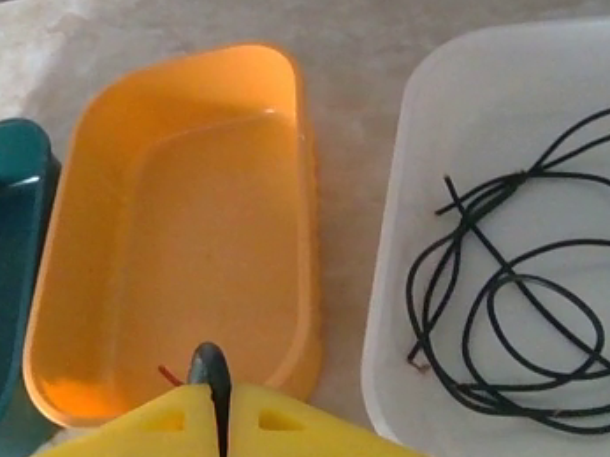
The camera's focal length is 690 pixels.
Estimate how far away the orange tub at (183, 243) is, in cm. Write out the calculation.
Actual size ≈ 20.6 cm
Edge pixels: (160, 64), (173, 373)
Apparent size = √((173 − 160)² + (373 − 64)²) = 309 px
Distance from the camera = focal length × actual size / apparent size = 690 × 20.6 / 309 = 46.0 cm
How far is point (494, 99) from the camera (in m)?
0.403
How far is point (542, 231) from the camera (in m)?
0.370
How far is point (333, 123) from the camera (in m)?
0.473
